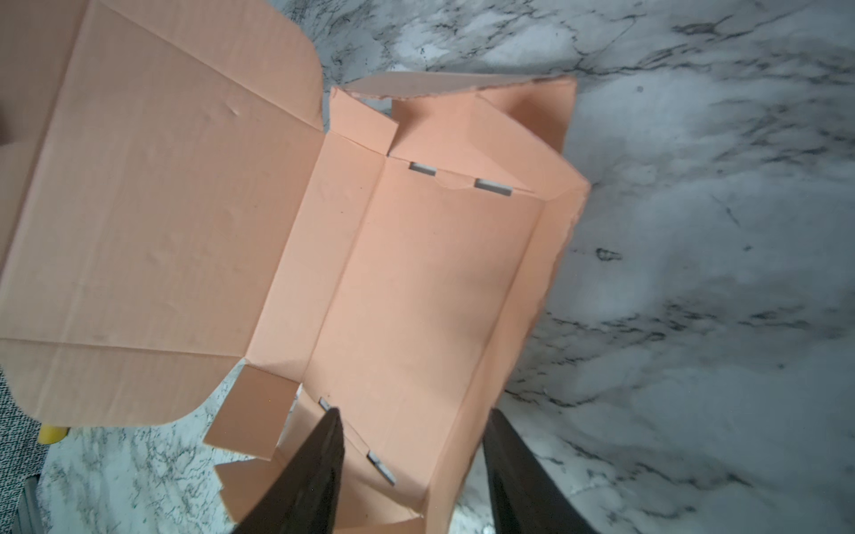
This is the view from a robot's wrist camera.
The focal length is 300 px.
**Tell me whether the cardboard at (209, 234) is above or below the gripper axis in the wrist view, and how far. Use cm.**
up 3.8

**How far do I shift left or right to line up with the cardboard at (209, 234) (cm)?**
left 9.3

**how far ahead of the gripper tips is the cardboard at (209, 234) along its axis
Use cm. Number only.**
6.0

